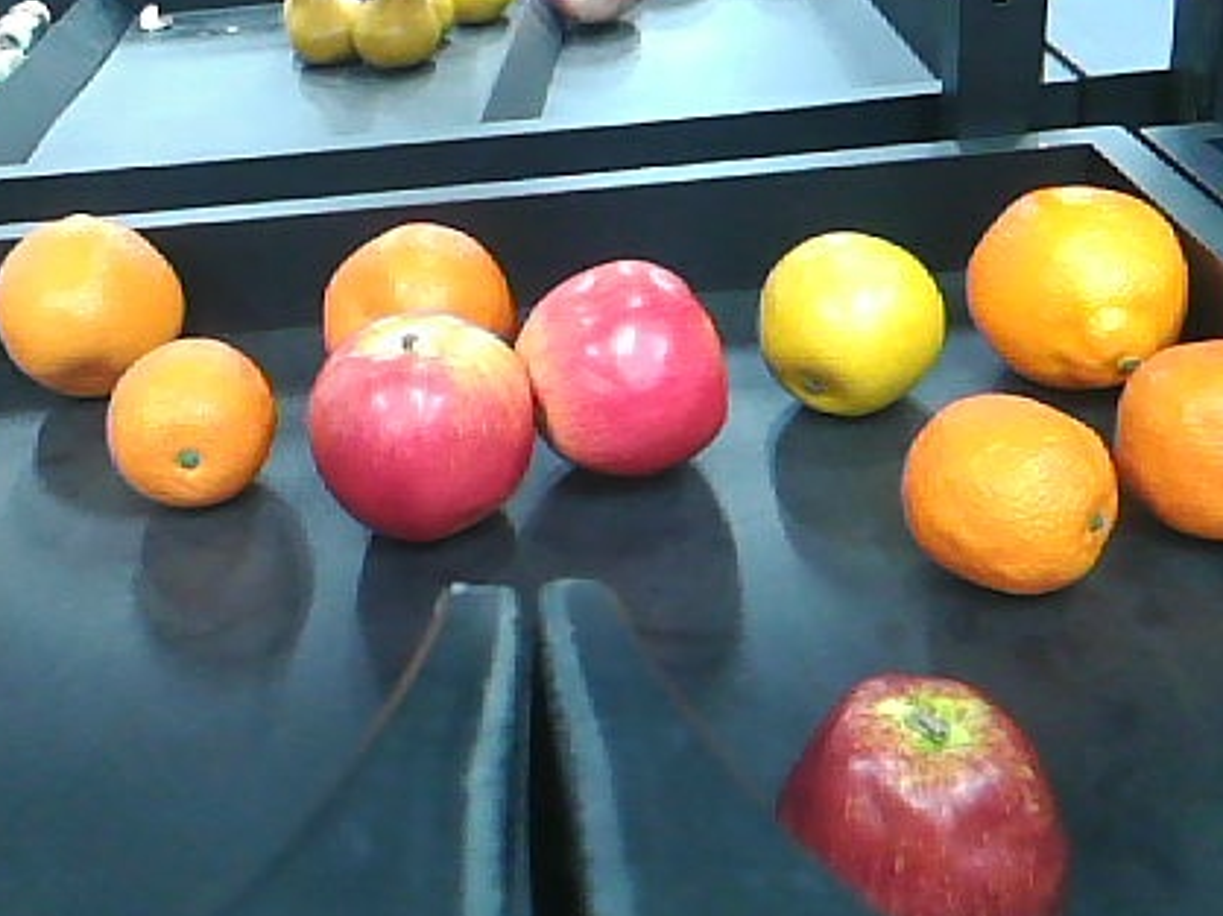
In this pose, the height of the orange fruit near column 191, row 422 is 6.5 centimetres.
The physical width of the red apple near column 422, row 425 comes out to 9.2 centimetres.
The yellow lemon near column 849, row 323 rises 7.6 centimetres from the shelf.
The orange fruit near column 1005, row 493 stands 6.7 centimetres high.
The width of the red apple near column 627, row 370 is 7.8 centimetres.
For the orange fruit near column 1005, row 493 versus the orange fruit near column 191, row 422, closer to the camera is the orange fruit near column 1005, row 493.
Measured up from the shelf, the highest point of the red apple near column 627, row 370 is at 8.7 centimetres.
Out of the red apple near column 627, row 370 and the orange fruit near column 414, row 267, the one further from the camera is the orange fruit.
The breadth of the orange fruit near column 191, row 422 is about 7.0 centimetres.
